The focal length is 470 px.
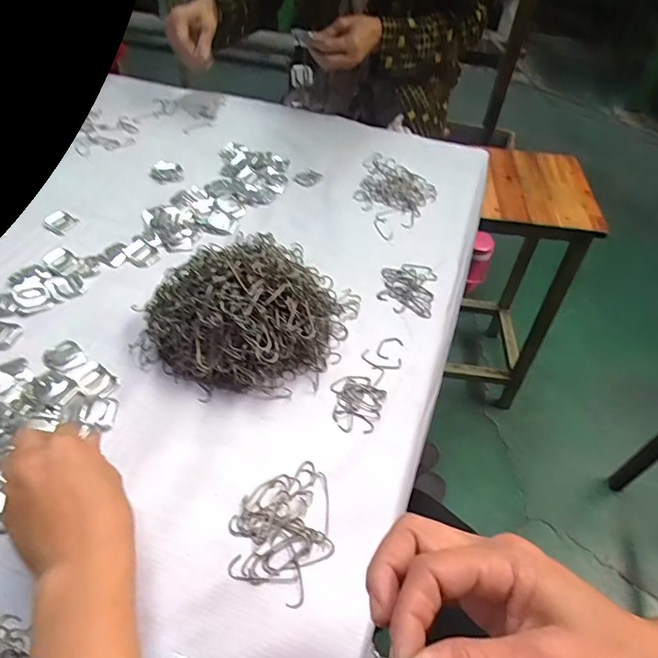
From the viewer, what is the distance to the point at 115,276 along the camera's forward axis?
1.740 feet

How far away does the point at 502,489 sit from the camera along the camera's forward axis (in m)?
1.234

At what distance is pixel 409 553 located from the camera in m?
0.216

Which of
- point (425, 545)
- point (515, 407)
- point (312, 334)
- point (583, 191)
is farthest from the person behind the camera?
point (515, 407)

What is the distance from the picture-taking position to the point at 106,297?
1.667ft

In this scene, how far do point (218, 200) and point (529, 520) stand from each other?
1.069m

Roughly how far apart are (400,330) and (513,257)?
121.5 cm

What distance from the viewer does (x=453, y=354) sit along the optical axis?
158.1cm

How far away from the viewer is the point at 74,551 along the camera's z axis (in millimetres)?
257

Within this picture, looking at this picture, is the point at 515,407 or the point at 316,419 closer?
the point at 316,419

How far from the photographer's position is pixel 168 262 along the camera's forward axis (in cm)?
55.1

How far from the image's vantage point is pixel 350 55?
751 millimetres

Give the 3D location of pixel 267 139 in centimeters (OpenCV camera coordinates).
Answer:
(-9.4, -29.1, 72.6)

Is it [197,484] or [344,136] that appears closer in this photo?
[197,484]

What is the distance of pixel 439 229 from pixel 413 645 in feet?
1.675

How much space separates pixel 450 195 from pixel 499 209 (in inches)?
12.87

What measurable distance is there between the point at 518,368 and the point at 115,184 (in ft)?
3.954

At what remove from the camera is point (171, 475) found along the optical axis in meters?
0.376

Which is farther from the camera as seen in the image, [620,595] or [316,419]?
[620,595]

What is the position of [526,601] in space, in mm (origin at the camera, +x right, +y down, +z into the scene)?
(79, 109, 190)

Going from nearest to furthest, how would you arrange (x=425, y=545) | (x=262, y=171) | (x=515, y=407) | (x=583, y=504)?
(x=425, y=545), (x=262, y=171), (x=583, y=504), (x=515, y=407)

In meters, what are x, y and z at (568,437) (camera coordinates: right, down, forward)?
(0.685, 0.312, 1.356)

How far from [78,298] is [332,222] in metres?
0.315
